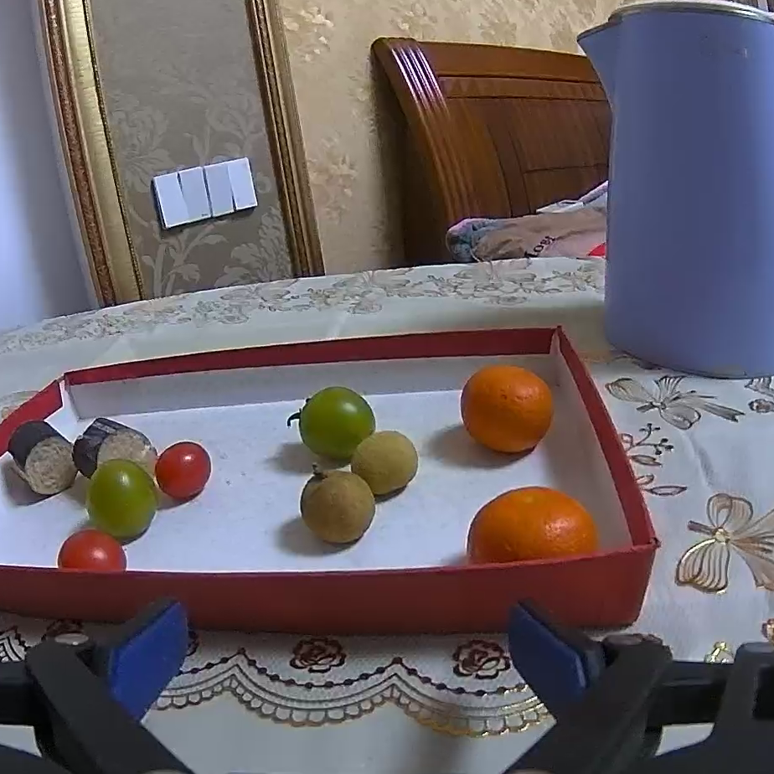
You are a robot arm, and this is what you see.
**If the picture were rotated 270 degrees clockwise, would the small red tomato near (186, 466) appear below or above the green fruit near (334, 418)?
(1) above
(2) below**
2

**In a horizontally flipped copy of this image, which side of the green fruit near (334, 418) would the small red tomato near (186, 466) be on, left or right?
(1) left
(2) right**
2

**If this picture were projected onto a screen, which side would the tall lilac kettle near (716, 239) be on for the audience in front: left or right?
(1) left
(2) right**
2

